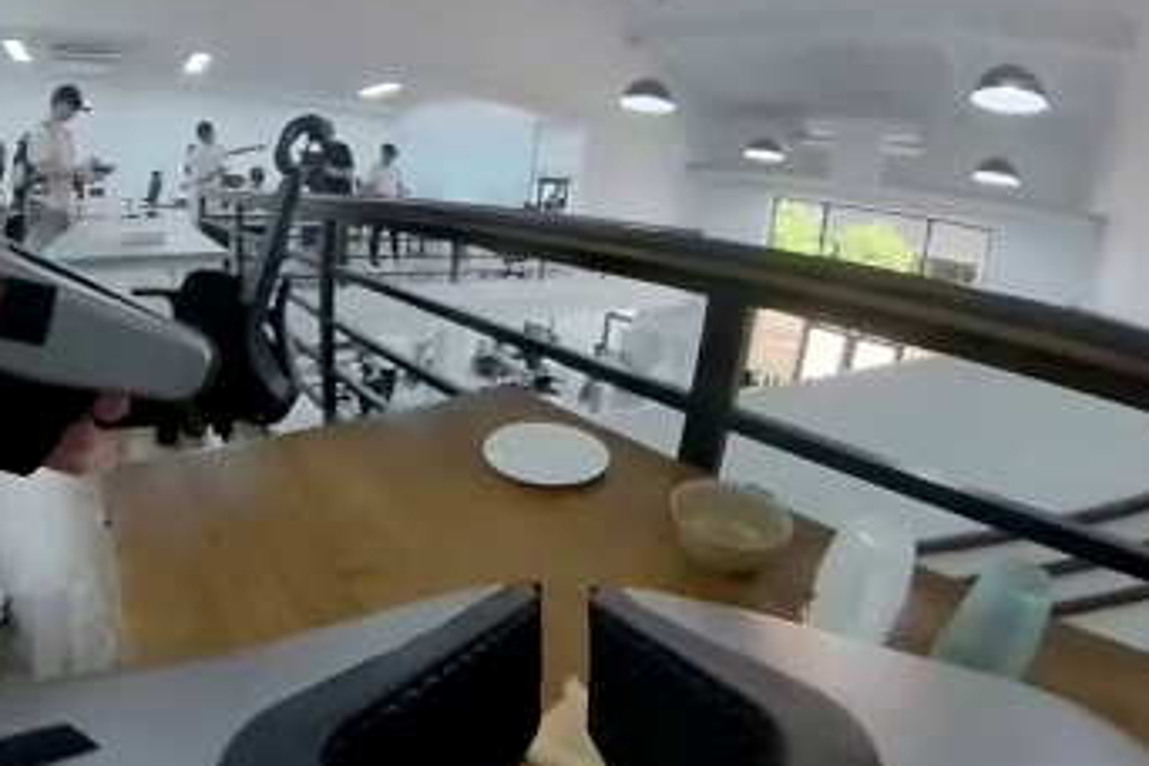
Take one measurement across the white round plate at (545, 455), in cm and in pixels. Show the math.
Real span ≈ 14.8 cm
Edge pixels: (485, 455), (606, 455)
Span in pixels = 606 - 485 = 121 px
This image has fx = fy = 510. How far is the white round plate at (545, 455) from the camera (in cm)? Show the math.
Depth = focal length · real span / span in pixels = 510 · 14.8 / 121 = 62.4 cm
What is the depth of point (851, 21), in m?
3.61
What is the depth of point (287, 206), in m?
1.15
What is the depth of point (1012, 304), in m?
0.43
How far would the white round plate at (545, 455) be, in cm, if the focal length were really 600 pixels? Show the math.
Depth = focal length · real span / span in pixels = 600 · 14.8 / 121 = 73.4 cm
